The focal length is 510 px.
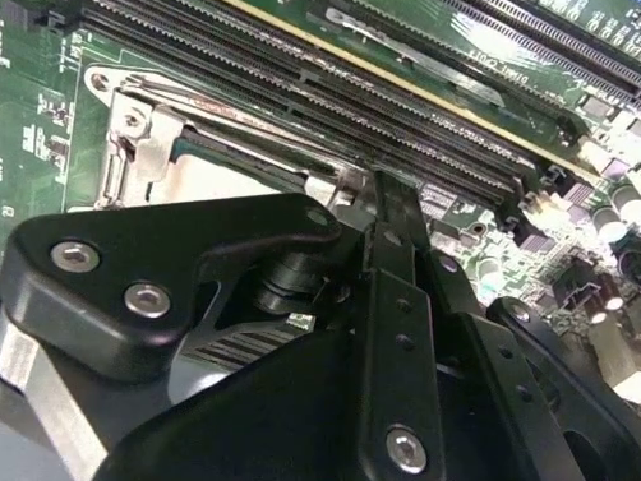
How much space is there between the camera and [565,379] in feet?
0.324

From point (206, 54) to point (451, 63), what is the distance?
0.222 ft

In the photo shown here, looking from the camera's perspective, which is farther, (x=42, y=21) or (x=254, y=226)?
(x=42, y=21)

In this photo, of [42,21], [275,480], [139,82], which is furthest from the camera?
[139,82]

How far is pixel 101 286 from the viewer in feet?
0.232

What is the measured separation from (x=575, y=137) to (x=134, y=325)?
4.60 inches

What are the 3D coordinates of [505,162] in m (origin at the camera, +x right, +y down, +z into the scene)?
(0.056, -0.023, 0.148)

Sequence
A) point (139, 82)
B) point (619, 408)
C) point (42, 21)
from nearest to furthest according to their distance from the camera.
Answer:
point (619, 408)
point (42, 21)
point (139, 82)

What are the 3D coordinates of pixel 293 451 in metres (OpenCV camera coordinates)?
(-0.003, 0.027, 0.065)

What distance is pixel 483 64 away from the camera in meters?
0.135

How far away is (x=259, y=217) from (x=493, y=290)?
11.4 centimetres

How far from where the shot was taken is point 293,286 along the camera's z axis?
0.354ft

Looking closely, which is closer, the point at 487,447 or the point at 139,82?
the point at 487,447

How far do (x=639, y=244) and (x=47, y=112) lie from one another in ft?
0.639

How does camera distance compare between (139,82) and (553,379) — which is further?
(139,82)

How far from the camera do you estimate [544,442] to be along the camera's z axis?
0.072 metres

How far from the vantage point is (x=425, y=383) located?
0.245 feet

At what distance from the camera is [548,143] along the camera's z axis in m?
0.130

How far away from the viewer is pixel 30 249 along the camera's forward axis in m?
0.071

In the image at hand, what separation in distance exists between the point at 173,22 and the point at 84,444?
0.110 meters

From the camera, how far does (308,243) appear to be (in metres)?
0.103

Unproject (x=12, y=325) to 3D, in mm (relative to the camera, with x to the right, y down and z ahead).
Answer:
(-42, 12, 72)
